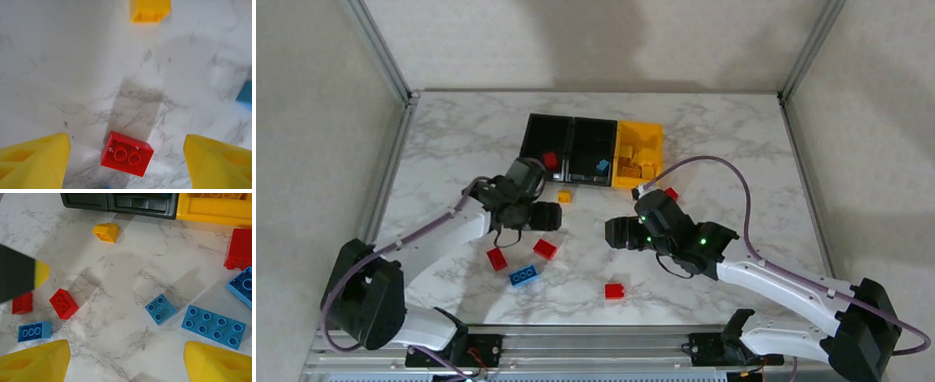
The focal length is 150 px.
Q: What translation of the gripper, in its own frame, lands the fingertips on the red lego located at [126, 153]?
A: Left: 0.0 in, then down: 2.4 in, then forward: 1.6 in
